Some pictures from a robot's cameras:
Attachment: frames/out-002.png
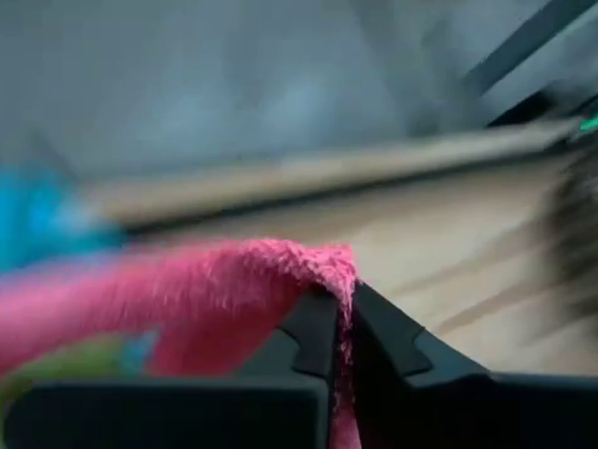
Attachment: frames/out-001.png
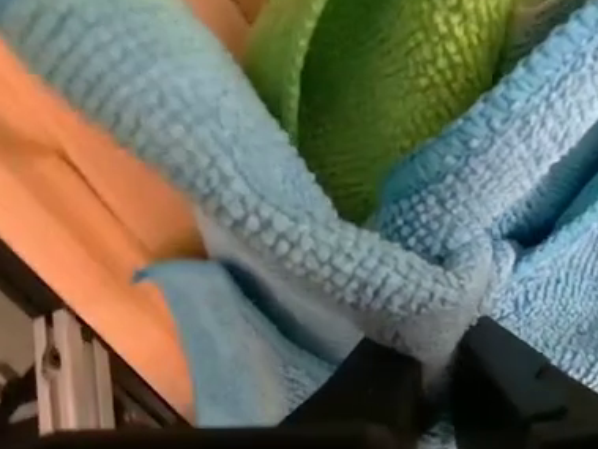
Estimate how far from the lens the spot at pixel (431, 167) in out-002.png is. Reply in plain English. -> The camera is separated from the spot at pixel (431, 167) in out-002.png by 17.2 inches.
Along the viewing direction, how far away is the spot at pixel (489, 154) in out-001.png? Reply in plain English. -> From where the picture was taken, the spot at pixel (489, 154) in out-001.png is about 3.2 inches away.
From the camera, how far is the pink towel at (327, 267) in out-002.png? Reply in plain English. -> The pink towel at (327, 267) in out-002.png sits 3.8 inches from the camera.
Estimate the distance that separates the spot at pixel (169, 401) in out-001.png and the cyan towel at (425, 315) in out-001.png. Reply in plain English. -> The actual distance between the spot at pixel (169, 401) in out-001.png and the cyan towel at (425, 315) in out-001.png is close to 7.7 inches.
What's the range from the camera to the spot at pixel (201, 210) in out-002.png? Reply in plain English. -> The spot at pixel (201, 210) in out-002.png is at a depth of 13.0 inches.
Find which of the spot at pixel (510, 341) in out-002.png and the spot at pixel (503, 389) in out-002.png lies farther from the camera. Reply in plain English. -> Between the spot at pixel (510, 341) in out-002.png and the spot at pixel (503, 389) in out-002.png, the one lying at greater depth is the spot at pixel (510, 341) in out-002.png.
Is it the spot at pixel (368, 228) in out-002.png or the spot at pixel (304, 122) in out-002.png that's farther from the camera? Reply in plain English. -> Of the spot at pixel (368, 228) in out-002.png and the spot at pixel (304, 122) in out-002.png, the more remote from the camera is the spot at pixel (304, 122) in out-002.png.
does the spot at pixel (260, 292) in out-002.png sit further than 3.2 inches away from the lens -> yes
